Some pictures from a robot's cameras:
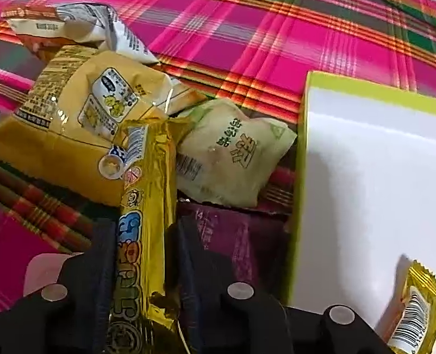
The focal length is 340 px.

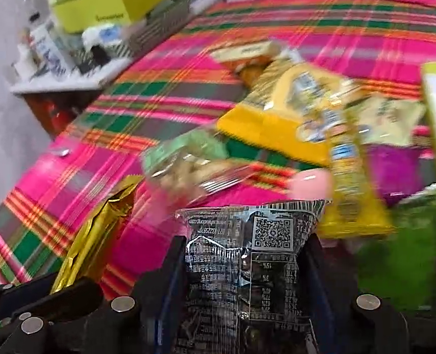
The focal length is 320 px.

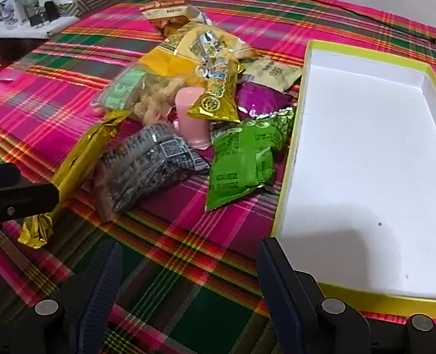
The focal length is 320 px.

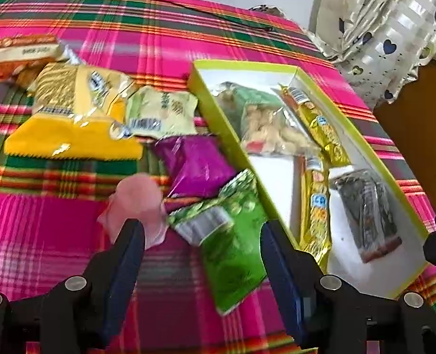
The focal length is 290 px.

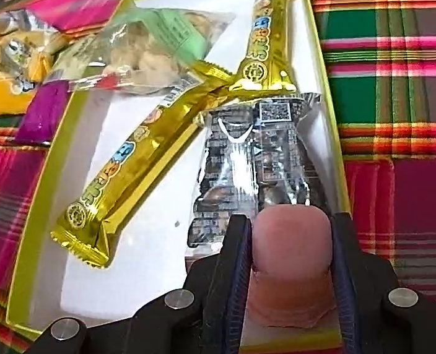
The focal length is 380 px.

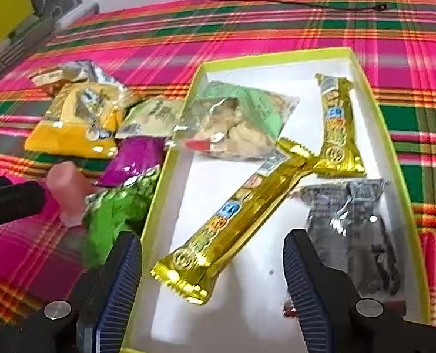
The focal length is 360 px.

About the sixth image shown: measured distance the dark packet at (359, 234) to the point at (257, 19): 408 mm
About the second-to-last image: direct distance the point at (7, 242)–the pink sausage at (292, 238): 204 mm
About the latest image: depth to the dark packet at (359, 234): 189 mm
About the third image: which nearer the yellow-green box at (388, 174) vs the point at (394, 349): the point at (394, 349)
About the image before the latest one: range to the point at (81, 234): 184 mm
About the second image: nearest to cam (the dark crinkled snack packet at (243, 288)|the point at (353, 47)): the dark crinkled snack packet at (243, 288)
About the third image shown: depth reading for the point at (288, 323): 81 mm
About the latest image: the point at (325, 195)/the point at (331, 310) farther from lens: the point at (325, 195)
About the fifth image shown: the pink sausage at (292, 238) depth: 113 mm
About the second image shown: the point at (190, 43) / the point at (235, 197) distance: 376 mm
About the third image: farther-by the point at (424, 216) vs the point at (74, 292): 117 mm
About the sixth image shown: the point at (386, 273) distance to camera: 179 mm
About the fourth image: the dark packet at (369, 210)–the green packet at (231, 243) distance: 144 mm
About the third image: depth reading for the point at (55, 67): 404 mm
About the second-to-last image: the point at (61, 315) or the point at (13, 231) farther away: the point at (13, 231)
